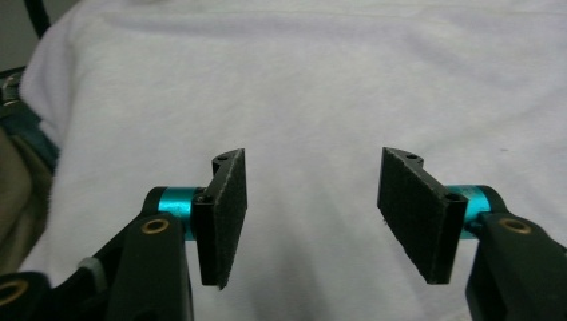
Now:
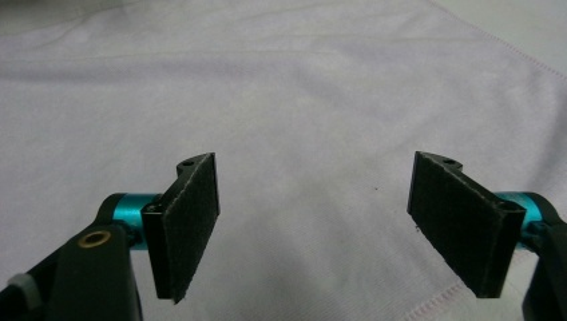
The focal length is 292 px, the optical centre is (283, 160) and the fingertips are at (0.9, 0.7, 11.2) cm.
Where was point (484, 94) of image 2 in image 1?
out of view
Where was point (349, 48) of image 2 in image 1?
[460, 19]
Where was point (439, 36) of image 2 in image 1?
[558, 11]
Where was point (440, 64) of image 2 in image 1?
[562, 39]
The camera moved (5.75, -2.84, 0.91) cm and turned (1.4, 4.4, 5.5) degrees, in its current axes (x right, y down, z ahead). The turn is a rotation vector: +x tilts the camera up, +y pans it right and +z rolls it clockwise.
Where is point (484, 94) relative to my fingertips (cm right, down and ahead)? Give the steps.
Match in image 1: out of view, so can't triangulate
Depth by eye ≈ 19.7 cm
Right of the camera ≈ 13.8 cm
Down from the camera ≈ -4.5 cm
From the fingertips = (right, down, depth) - fingertips = (13.8, -4.5, 19.7) - (0.9, 0.7, 11.2) = (12.9, -5.2, 8.5) cm
Between the fingers? no
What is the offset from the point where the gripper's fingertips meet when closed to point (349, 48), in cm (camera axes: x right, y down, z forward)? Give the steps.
Match in image 1: (460, 19)
Lens distortion: small
Corrected for the turn = (460, 19) rotated by (-1.4, -4.4, -5.5) degrees = (416, 19)
Disparity in x = 416 - 349 = 67 px
Pixels from centre = 416 - 283 = 133 px
Depth = (focal length · move right - pixels from centre · move ahead) / disparity = (292 · 5.75 - 133 · 0.91) / 67 = (1679 - 121.03) / 67 = 1557.97 / 67 = 23.3 cm
Right of the camera = (x - centre x) · depth / focal length = (349 - 283) · 23.3 / 292 = 5.3 cm
Down from the camera = (y - centre y) · depth / focal length = (48 - 160) · 23.3 / 292 = -8.9 cm
From the fingertips = (right, down, depth) - fingertips = (5.3, -8.9, 23.3) - (0.9, 0.7, 11.2) = (4.4, -9.6, 12.1) cm
Between the fingers? no
